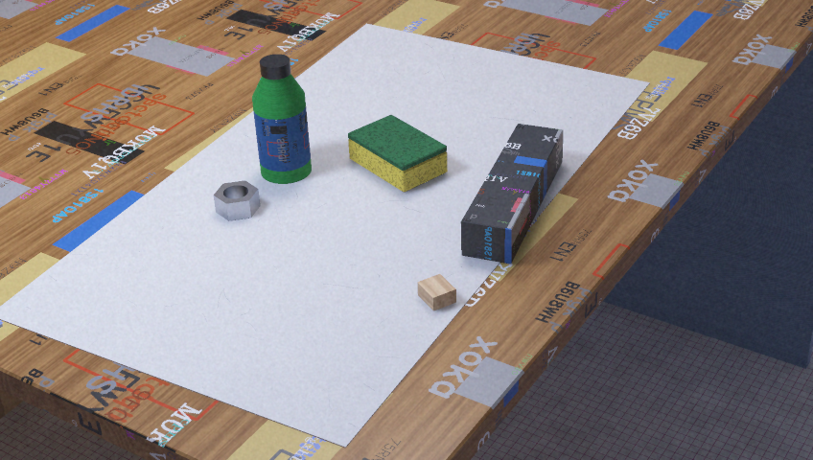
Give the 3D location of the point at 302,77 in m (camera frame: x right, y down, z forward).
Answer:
(-0.121, -0.179, 1.530)

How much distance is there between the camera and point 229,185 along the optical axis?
1.299 m

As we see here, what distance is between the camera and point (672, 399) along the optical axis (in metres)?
2.062

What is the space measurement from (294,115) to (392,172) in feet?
0.369

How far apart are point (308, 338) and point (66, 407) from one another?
0.208m

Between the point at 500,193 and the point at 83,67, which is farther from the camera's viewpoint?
the point at 83,67

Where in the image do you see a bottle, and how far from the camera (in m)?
(281,123), 1.296 m

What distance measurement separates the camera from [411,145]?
4.357 ft

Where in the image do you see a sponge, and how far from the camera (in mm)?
(398, 152), 1316 mm

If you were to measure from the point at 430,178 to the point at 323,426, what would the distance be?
37.1 centimetres

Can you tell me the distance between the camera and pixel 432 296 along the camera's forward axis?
114.5 cm

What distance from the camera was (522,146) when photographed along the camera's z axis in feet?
4.276

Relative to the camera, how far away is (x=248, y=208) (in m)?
1.279

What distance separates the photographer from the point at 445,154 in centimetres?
132.7

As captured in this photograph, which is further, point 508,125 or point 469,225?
point 508,125

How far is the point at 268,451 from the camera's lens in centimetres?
101.5

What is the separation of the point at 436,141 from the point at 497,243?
17.8 cm

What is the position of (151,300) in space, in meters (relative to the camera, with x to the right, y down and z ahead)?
(-0.229, 0.063, 1.181)
